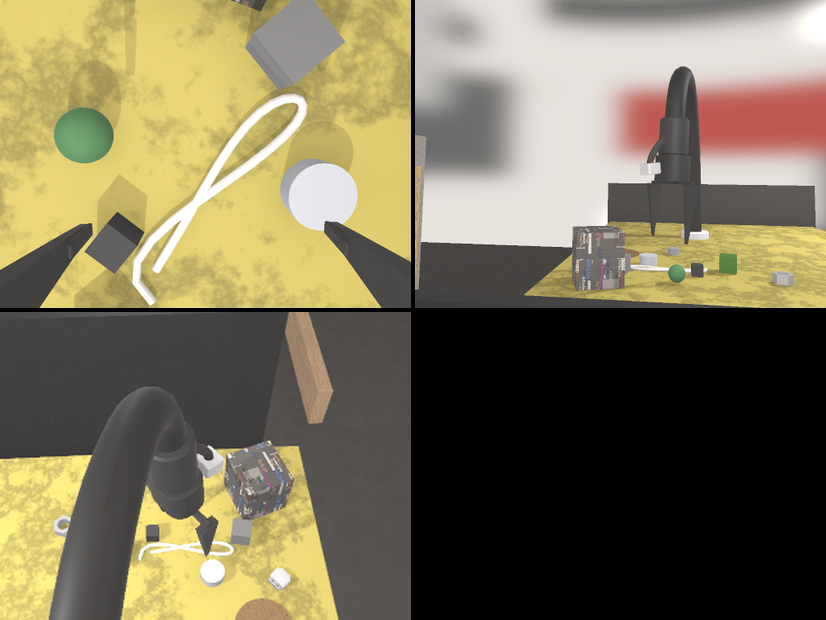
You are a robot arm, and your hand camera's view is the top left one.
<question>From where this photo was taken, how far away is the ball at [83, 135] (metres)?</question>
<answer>Around 0.164 metres.</answer>
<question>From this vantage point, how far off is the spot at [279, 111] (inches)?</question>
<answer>It's about 7.7 inches away.</answer>
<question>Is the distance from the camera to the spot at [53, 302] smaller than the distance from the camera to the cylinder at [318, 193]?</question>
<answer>No</answer>
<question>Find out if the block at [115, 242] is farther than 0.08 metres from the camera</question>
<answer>Yes</answer>
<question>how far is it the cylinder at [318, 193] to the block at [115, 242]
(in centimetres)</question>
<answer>Just about 12.1 centimetres.</answer>
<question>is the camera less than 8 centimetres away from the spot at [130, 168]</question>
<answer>No</answer>
